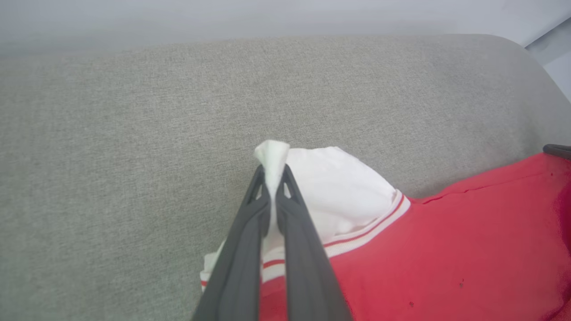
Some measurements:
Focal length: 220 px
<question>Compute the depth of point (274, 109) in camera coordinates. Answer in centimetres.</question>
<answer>Around 22.6 centimetres.</answer>
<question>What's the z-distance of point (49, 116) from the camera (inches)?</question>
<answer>It's about 7.1 inches away.</answer>
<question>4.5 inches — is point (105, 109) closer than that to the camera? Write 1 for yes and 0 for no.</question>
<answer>0</answer>
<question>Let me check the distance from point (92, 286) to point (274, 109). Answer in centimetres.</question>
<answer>That's roughly 19.9 centimetres.</answer>
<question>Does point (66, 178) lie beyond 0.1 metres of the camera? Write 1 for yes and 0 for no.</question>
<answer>1</answer>
